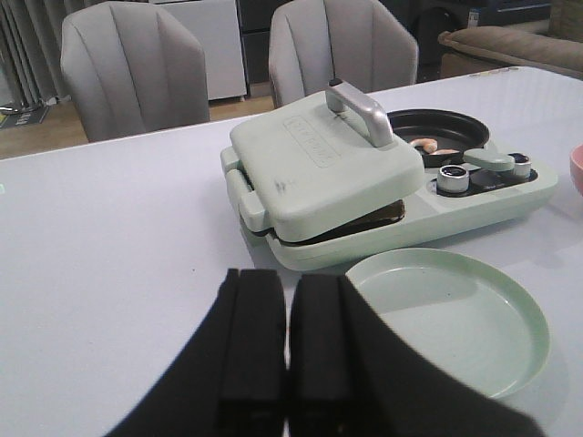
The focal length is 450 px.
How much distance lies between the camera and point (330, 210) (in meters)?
0.425

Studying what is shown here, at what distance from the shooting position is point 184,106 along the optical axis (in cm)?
172.1

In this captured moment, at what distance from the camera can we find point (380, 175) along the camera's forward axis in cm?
43.1

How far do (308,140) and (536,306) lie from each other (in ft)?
0.928

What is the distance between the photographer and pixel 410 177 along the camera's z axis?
43.6 cm

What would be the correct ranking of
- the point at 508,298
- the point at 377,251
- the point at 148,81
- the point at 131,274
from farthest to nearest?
the point at 148,81
the point at 131,274
the point at 377,251
the point at 508,298

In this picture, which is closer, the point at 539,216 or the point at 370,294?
the point at 370,294

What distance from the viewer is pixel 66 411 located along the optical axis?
36.2 centimetres

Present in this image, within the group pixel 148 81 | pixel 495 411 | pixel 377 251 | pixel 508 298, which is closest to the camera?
pixel 495 411

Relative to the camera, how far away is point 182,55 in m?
1.637

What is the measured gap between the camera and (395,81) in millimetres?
1427

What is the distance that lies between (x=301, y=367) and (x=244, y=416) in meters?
0.014

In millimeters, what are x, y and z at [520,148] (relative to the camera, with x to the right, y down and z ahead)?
(365, -79, 721)

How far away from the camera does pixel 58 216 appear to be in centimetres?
63.7

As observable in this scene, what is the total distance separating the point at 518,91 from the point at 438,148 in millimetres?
473

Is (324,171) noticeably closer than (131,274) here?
Yes

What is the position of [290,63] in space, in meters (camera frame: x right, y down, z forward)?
(-0.007, -0.411, 1.361)

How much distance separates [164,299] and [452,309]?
0.288m

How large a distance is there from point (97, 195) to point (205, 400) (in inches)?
26.72

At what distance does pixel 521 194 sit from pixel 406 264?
5.94 inches

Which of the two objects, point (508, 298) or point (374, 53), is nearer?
point (508, 298)

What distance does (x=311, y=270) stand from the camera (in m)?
0.483

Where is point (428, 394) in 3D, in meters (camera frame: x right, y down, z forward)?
(0.020, 0.029, 0.066)
